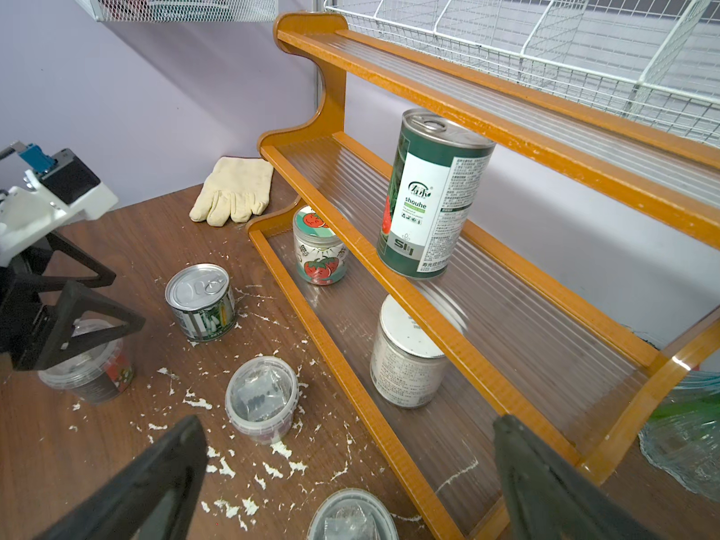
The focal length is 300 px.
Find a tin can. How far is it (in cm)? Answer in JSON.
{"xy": [441, 154], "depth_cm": 21.1}
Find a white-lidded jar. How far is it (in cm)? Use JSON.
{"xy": [261, 396], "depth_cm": 29.8}
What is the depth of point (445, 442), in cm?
33.2
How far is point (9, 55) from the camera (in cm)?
45.0
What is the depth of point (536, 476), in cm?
7.5
